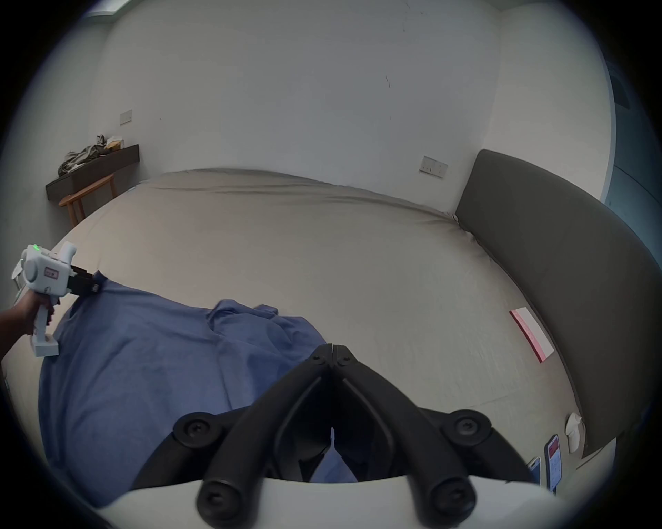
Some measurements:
the spot at pixel [475, 298] z-depth (inches): 18.5
distance camera to the spot at pixel [441, 227] (inches): 34.9
viewer distance to the spot at pixel [356, 189] (inches): 40.8
the spot at pixel [487, 219] z distance from camera (inches): 31.5
the spot at pixel [400, 321] z-depth (inches): 14.3
lens-to-spot at pixel [392, 348] distance (inches): 12.3
distance between the spot at pixel [356, 189] and the spot at pixel [475, 298] (inches): 32.2
